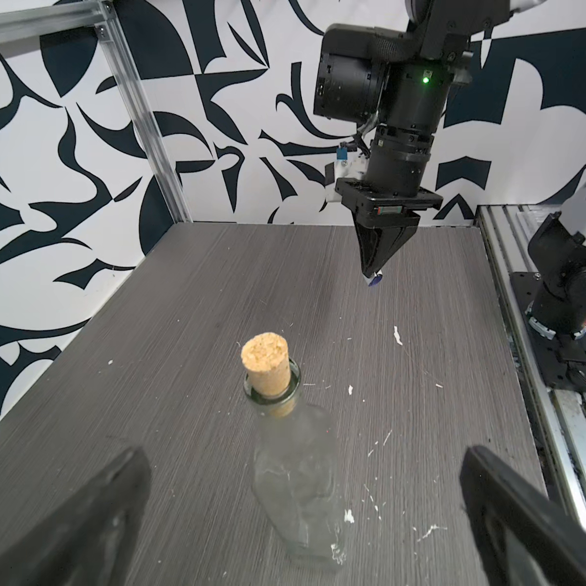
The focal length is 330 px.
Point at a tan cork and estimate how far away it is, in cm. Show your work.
Location: (266, 361)
Edge pixels: (245, 367), (288, 363)
Size in pixels = sqrt((288 - 245)^2 + (367 - 363)^2) = 43 px
Real size: about 1.9 cm
Depth = focal length * real size / size in pixels = 330 * 1.9 / 43 = 14.6 cm
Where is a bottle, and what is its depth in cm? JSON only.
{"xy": [295, 481], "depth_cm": 19.6}
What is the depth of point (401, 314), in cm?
52.3
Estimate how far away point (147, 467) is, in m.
0.100
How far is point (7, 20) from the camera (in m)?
0.468
